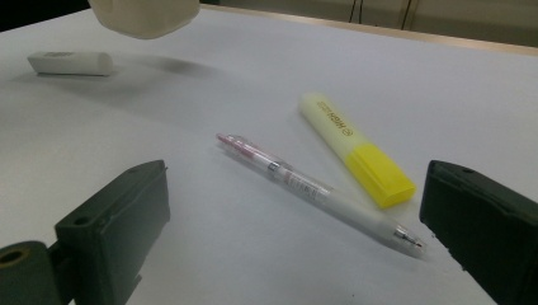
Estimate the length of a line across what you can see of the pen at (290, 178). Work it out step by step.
Actual size ≈ 14.6 cm
Opposite edges: (218, 139), (424, 250)
Size in the image = √((424 - 218)² + (250 - 139)²) = 234 px
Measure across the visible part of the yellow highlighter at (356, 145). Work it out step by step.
Actual size ≈ 2.2 cm
Opposite edges: (341, 160), (366, 138)
Size in the image = √((366 - 341)² + (160 - 138)²) = 33 px
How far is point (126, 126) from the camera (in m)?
0.232
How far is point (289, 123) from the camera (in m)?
0.227
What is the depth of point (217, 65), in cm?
31.6
